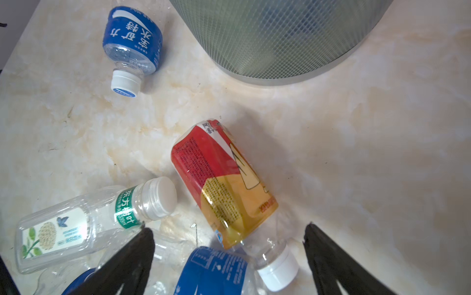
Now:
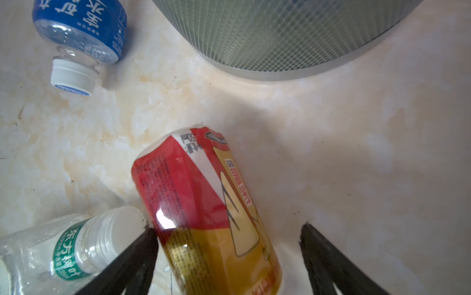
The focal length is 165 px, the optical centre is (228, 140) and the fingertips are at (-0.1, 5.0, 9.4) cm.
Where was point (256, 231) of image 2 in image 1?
[257, 177]
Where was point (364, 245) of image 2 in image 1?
[337, 196]
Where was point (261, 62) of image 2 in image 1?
[264, 72]
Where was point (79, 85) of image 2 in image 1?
[130, 89]
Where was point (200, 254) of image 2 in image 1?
[224, 190]
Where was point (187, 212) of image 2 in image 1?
[212, 167]
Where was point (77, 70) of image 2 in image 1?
[130, 78]
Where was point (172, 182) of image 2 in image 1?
[201, 152]
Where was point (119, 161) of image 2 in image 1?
[155, 147]
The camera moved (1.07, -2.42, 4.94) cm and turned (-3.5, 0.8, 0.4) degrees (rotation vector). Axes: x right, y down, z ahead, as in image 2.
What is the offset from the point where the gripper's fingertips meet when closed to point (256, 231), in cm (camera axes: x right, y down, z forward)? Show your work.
Same point in image 1: (257, 177)
Lens distortion: small
With the camera's turn undone = (257, 177) rotated by (3.5, -0.8, -0.4) degrees = (255, 166)
Parallax in y = 166 - 231 = -65 px
Pixels from centre = 166 - 140 = 26 px
Depth = (focal length * move down - pixels from centre * move ahead) / parallax = (165 * (-2.42) - 26 * 4.94) / (-65) = (-399.3 - 128.44) / (-65) = -527.74 / (-65) = 8.1 cm
Right of the camera ~ 1.4 cm
Down from the camera ~ 4.2 cm
Offset = (right, down, depth) - fingertips = (1.4, 4.2, 8.1) - (-0.1, 5.0, 9.4) = (1.5, -0.8, -1.3) cm
Would closing now pinch that exact spot? maybe
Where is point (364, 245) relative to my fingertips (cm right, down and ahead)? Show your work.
Same point in image 1: (337, 196)
Lens distortion: small
With the camera's turn undone = (337, 196) rotated by (3.5, -0.8, -0.4) degrees = (332, 184)
Parallax in y = 184 - 245 = -61 px
Pixels from centre = 184 - 140 = 44 px
Depth = (focal length * move down - pixels from centre * move ahead) / parallax = (165 * (-2.42) - 44 * 4.94) / (-61) = (-399.3 - 217.36) / (-61) = -616.66 / (-61) = 10.1 cm
Right of the camera ~ 8.4 cm
Down from the camera ~ 6.0 cm
Offset = (right, down, depth) - fingertips = (8.4, 6.0, 10.1) - (-0.1, 5.0, 9.4) = (8.5, 1.0, 0.7) cm
Would closing now pinch that exact spot? no
